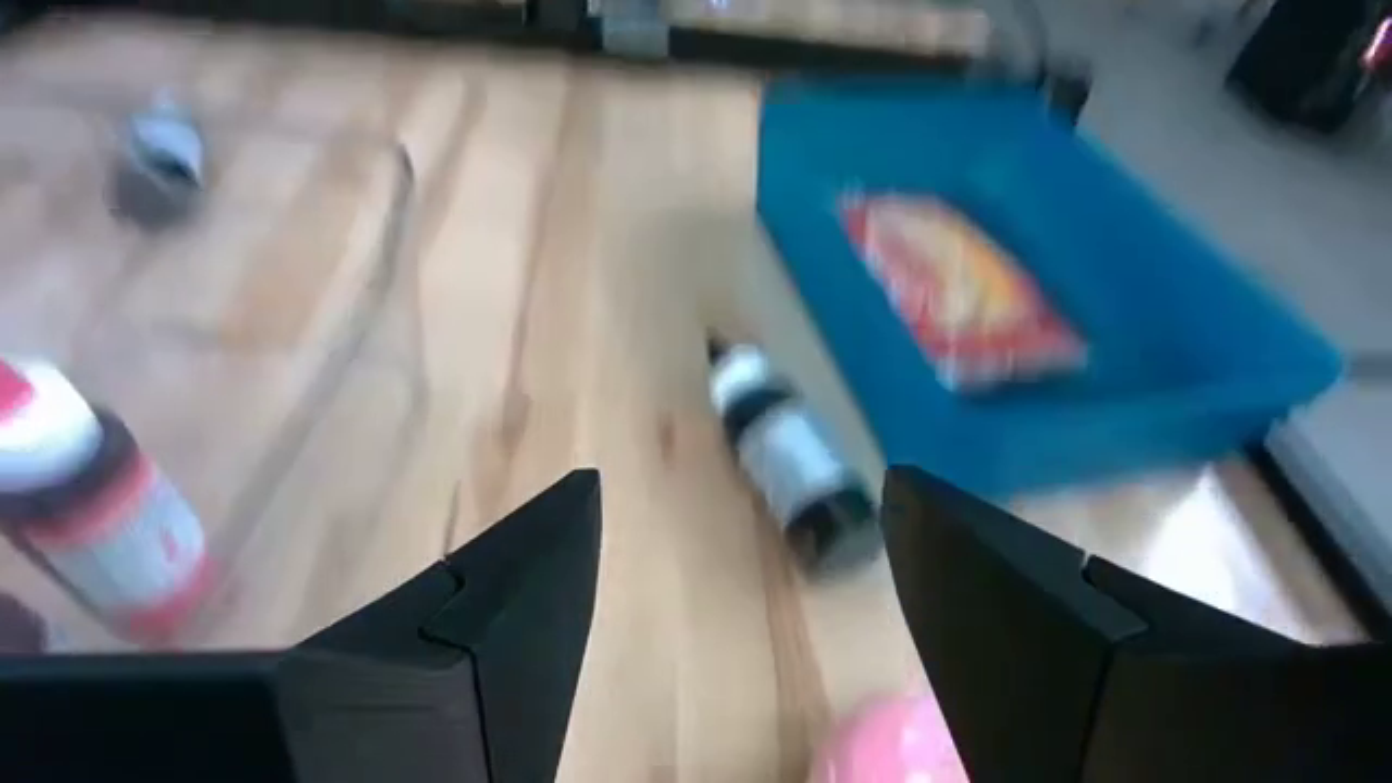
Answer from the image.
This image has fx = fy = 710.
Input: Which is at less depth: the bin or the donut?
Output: The nearer one is the donut.
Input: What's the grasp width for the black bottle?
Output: Roughly 34 millimeters.
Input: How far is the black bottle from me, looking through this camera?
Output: It's about 268 millimeters away.
